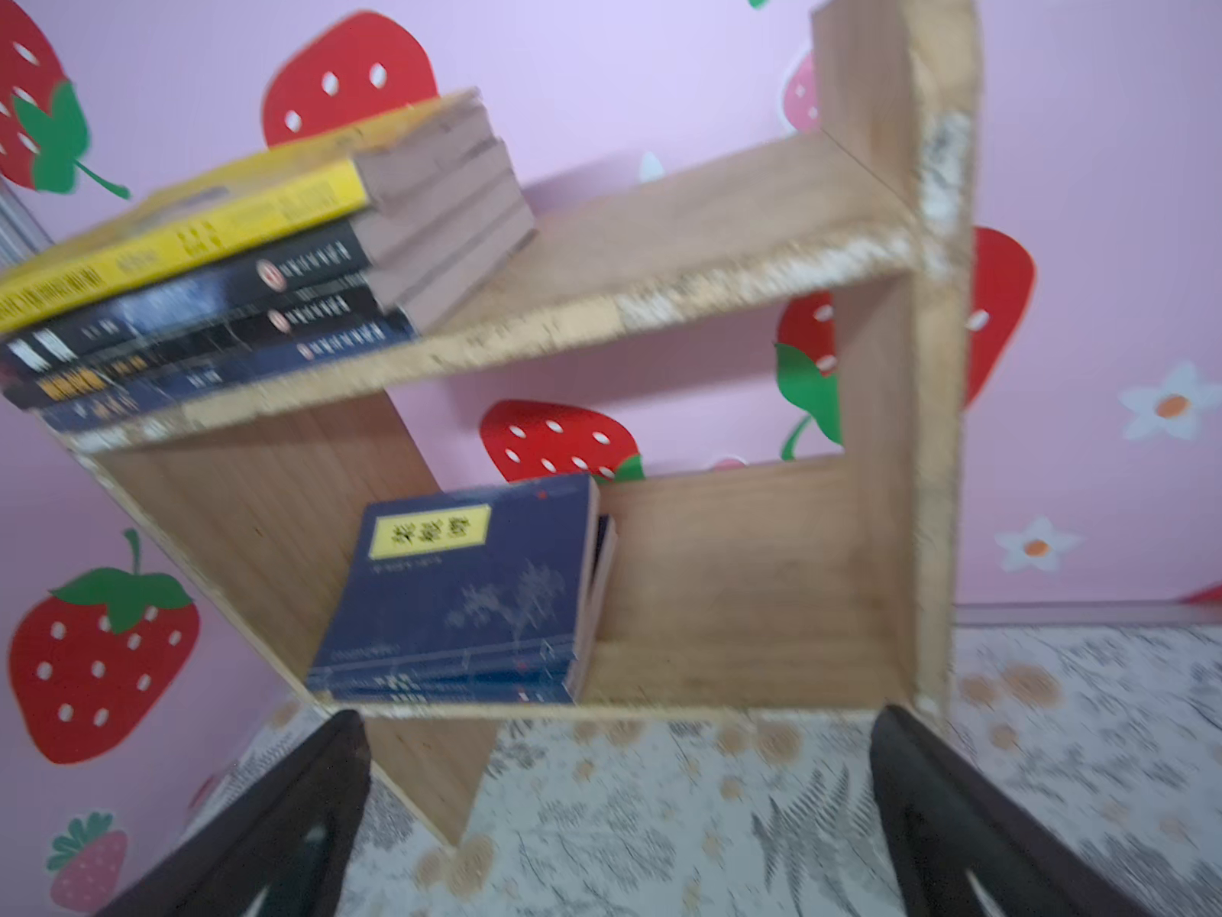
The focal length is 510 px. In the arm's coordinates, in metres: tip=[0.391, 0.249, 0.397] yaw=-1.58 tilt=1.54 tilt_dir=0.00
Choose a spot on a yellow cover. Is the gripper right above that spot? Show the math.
Yellow cover: pixel (294, 186)
Where the gripper would land: below the picture
Offset right in the picture ≈ -0.076 m
Offset up in the picture ≈ 0.118 m
Picture right, in the arm's axes = (cos(yaw), sin(yaw)) = (cos(-1.58), sin(-1.58)) = (-0.009, -1.000)
Picture up, in the arm's axes = (-sin(yaw), cos(yaw)) = (1.000, -0.009)
Move = offset right × picture right + offset up × picture up = -0.076 × (-0.009, -1.000) + 0.118 × (1.000, -0.009) = (0.119, 0.075) m
New position = tip + move = (0.391, 0.249) + (0.119, 0.075) = (0.510, 0.324) m
Length of the move = √(0.119² + 0.075²) = 0.141 m
Lined up (within 0.02 m)? 0.141 ≥ 0.02, so no
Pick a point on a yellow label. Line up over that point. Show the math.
Yellow label: pixel (416, 533)
Where the gripper would land: below the picture
Offset right in the picture ≈ -0.189 m
Offset up in the picture ≈ 0.248 m
Picture right, in the arm's axes = (cos(yaw), sin(yaw)) = (cos(-1.58), sin(-1.58)) = (-0.009, -1.000)
Picture up, in the arm's axes = (-sin(yaw), cos(yaw)) = (1.000, -0.009)
Move = offset right × picture right + offset up × picture up = -0.189 × (-0.009, -1.000) + 0.248 × (1.000, -0.009) = (0.250, 0.187) m
New position = tip + move = (0.391, 0.249) + (0.250, 0.187) = (0.641, 0.436) m
Length of the move = √(0.250² + 0.187²) = 0.312 m
Lined up before the move (within 0.02 m)? 0.312 ≥ 0.02, so no
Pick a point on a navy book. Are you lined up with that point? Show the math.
Navy book: pixel (472, 565)
Where the gripper would land: below the picture
Offset right in the picture ≈ -0.141 m
Offset up in the picture ≈ 0.215 m
Picture right, in the arm's axes = (cos(yaw), sin(yaw)) = (cos(-1.58), sin(-1.58)) = (-0.009, -1.000)
Picture up, in the arm's axes = (-sin(yaw), cos(yaw)) = (1.000, -0.009)
Move = offset right × picture right + offset up × picture up = -0.141 × (-0.009, -1.000) + 0.215 × (1.000, -0.009) = (0.216, 0.139) m
New position = tip + move = (0.391, 0.249) + (0.216, 0.139) = (0.607, 0.388) m
Length of the move = √(0.216² + 0.139²) = 0.257 m
Lined up (within 0.02 m)? 0.257 ≥ 0.02, so no
